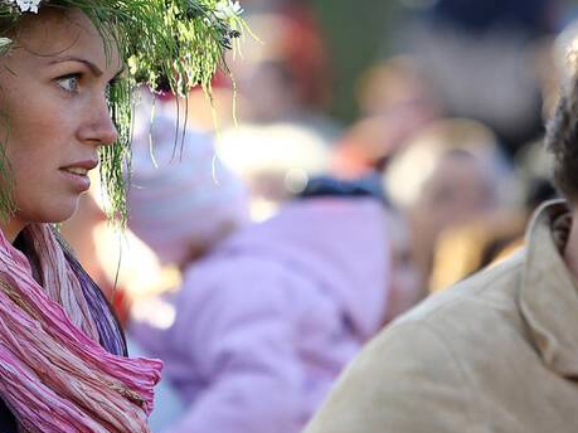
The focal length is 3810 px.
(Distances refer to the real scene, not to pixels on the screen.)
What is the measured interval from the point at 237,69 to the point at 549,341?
15859 millimetres

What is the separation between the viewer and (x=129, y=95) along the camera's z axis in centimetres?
731

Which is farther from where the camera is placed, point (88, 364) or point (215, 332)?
point (215, 332)

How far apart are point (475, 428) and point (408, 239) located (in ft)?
33.3

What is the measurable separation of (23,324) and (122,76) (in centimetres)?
85

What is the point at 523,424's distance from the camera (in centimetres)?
513

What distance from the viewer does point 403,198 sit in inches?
677

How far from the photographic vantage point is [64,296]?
6.97m

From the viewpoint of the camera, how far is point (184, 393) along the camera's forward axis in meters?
10.8

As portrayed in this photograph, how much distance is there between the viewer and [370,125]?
2249 centimetres

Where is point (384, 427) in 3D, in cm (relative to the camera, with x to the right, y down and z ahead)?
(13, 28, 507)

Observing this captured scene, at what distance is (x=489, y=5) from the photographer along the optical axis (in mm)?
23090

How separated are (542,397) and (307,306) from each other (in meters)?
5.72

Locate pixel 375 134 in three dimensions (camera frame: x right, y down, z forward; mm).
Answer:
(493, -468, 21661)

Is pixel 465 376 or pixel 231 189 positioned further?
pixel 231 189

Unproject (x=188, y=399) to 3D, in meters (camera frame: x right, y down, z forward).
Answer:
(-0.28, 0.52, 10.77)

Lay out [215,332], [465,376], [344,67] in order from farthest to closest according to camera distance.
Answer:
1. [344,67]
2. [215,332]
3. [465,376]

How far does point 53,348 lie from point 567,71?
4.05 ft

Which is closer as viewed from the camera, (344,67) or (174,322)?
(174,322)

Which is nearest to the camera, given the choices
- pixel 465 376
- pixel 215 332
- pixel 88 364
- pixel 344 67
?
pixel 465 376

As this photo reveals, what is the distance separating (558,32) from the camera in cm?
2294

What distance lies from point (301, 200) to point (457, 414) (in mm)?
6382

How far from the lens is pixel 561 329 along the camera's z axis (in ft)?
17.4
